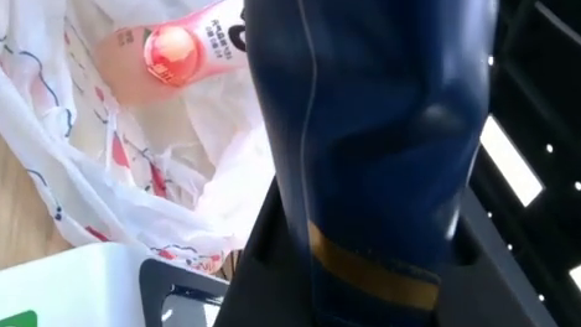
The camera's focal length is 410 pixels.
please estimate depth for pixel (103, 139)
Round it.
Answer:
Close to 0.31 m.
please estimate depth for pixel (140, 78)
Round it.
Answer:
Close to 0.37 m.
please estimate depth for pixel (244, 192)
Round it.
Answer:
Close to 0.40 m.
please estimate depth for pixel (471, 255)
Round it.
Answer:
Close to 0.08 m.
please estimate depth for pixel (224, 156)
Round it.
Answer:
Close to 0.45 m.
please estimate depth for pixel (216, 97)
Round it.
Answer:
Close to 0.47 m.
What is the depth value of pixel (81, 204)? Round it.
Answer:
Estimated at 0.21 m.
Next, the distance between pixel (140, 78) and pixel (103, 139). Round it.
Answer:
Best guess: 0.08 m.
